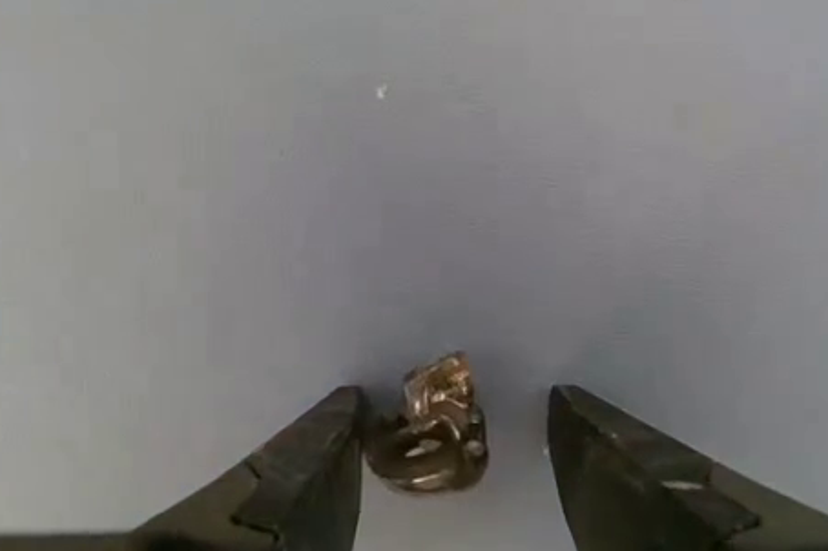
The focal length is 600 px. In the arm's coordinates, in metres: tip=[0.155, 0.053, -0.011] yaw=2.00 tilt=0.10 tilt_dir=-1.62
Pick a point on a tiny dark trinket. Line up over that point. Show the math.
Tiny dark trinket: pixel (425, 440)
Going straight down, the gripper lands at: (463, 416)
Error right in the image ≈ -0.006 m
Error up in the image ≈ 0.002 m
Image right, in the arm's axes = (cos(yaw), sin(yaw)) = (cos(2.00), sin(2.00)) = (-0.416, 0.909)
Image up, in the arm's axes = (-sin(yaw), cos(yaw)) = (-0.909, -0.416)
Move = error right × image right + error up × image up = -0.006 × (-0.416, 0.909) + 0.002 × (-0.909, -0.416) = (0.001, -0.006) m
New position = tip + move = (0.155, 0.053) + (0.001, -0.006) = (0.156, 0.047) m
Length of the move = √(0.001² + (-0.006)²) = 0.006 m
Lined up already (within 0.02 m)? 0.006 < 0.02, so yes
